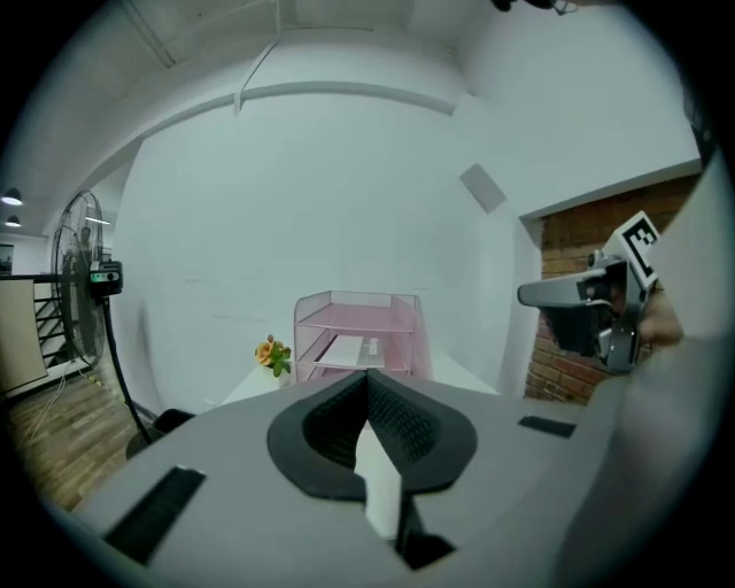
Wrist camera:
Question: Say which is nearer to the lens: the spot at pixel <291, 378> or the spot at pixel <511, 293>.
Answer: The spot at pixel <291, 378>

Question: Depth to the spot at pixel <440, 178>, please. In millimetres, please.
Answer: 699 millimetres

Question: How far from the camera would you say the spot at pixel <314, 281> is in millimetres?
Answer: 656 millimetres

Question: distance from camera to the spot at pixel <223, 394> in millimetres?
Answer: 626 millimetres

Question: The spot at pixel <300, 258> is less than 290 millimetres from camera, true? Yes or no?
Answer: No

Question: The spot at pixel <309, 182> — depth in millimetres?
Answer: 635 millimetres

